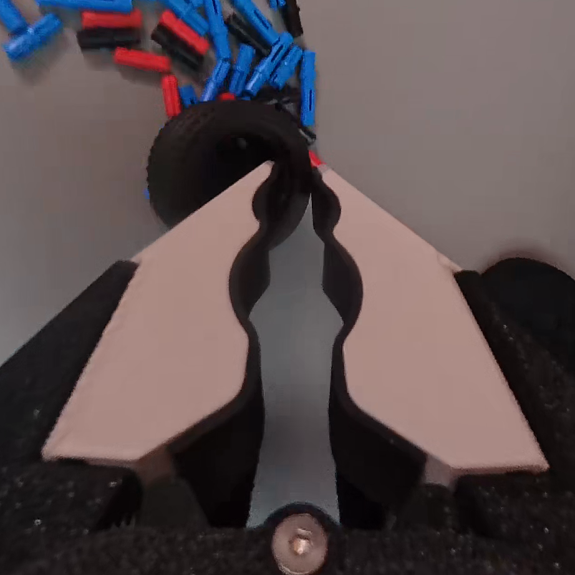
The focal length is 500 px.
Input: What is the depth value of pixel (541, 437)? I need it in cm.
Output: 6.9
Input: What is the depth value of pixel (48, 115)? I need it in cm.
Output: 13.2
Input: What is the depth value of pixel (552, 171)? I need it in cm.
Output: 23.4
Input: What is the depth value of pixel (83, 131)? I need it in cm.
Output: 13.7
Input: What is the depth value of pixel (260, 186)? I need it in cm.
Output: 11.8
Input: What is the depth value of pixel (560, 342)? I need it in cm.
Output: 23.5
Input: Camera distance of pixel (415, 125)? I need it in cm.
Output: 19.0
